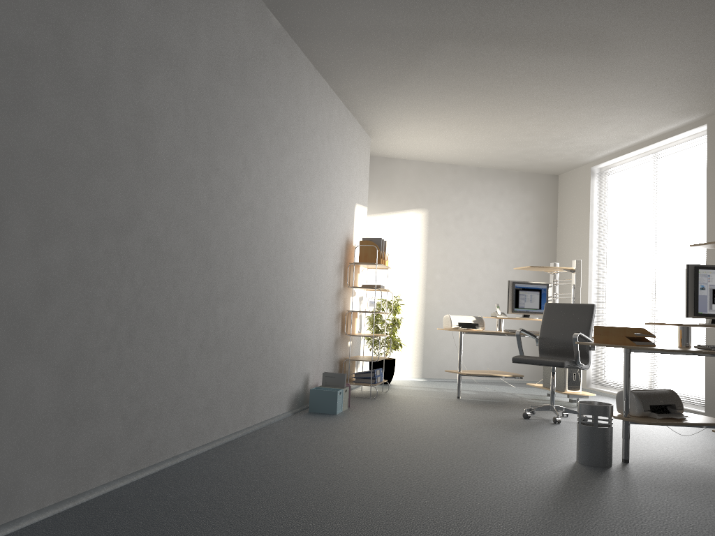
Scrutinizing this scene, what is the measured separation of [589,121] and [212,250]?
457cm

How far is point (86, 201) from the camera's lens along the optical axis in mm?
2621

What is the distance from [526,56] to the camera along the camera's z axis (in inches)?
197

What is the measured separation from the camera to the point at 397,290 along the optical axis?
8336 millimetres

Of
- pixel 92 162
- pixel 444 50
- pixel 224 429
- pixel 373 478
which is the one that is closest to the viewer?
pixel 92 162

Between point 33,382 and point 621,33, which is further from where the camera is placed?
point 621,33

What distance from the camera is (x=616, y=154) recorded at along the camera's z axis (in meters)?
7.65

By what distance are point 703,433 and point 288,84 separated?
14.5 ft

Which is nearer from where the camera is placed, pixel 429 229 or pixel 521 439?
pixel 521 439

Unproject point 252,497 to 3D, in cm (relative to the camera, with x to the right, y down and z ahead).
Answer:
(-47, 104, 279)

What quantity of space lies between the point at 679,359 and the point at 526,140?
297 cm

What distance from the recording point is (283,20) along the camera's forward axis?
4.59 meters

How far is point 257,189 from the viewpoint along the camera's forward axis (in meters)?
4.33

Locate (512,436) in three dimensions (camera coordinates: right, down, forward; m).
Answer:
(1.15, 1.25, 4.59)

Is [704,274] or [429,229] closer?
[704,274]

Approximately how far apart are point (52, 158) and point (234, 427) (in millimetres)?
2255

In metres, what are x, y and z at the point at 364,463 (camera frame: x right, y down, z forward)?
(0.04, 1.12, 3.53)

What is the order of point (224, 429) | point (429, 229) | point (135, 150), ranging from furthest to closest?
point (429, 229) → point (224, 429) → point (135, 150)

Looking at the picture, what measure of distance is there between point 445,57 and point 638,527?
379cm

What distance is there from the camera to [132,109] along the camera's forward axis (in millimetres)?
2913

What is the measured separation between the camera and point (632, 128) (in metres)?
6.70

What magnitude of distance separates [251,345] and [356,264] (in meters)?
2.34

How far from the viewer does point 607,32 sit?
453 centimetres
